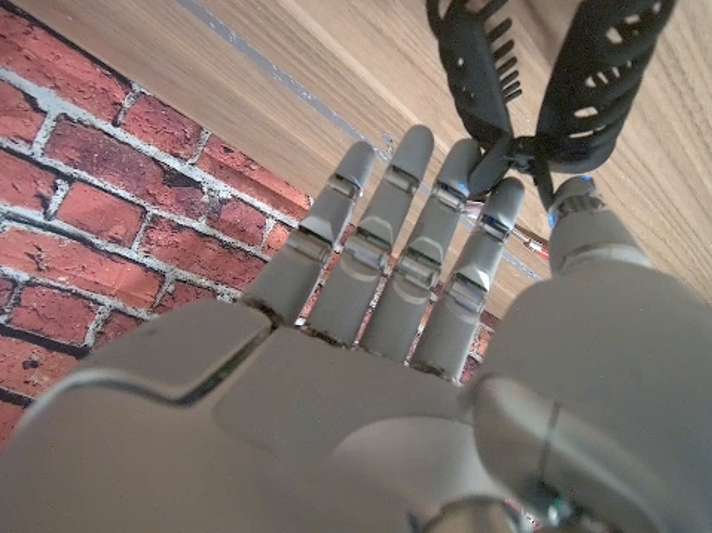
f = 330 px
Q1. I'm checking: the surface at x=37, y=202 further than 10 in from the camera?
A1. yes

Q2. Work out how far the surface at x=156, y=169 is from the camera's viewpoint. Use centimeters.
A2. I'd say 53.3 cm.

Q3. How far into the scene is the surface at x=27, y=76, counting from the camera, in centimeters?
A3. Roughly 45.6 cm from the viewpoint.

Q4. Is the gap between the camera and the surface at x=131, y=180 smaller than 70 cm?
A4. yes

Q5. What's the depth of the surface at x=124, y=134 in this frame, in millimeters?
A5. 508 mm from the camera.

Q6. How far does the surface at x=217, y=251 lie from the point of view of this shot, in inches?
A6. 21.7 in, roughly.

